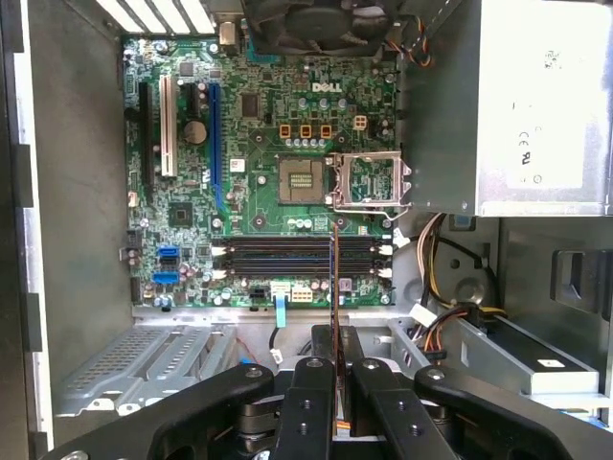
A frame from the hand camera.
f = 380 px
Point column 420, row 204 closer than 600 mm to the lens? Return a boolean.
True
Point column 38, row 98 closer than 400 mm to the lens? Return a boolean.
True
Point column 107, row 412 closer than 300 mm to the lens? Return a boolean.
True
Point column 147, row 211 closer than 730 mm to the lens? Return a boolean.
True
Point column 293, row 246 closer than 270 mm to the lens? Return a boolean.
False
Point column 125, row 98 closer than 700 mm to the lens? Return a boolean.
True
